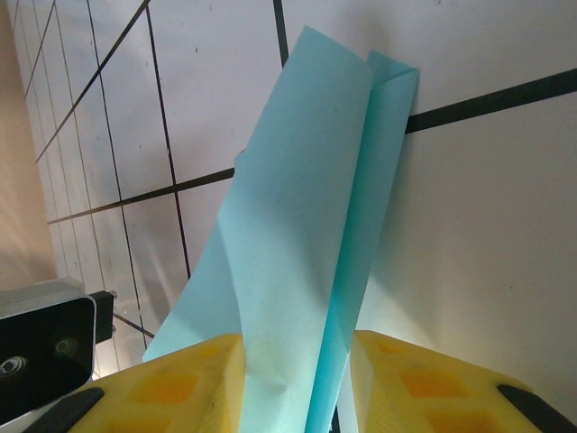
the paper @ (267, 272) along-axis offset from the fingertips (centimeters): 1.3
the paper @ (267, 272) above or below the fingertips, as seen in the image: above
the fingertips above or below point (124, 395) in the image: above
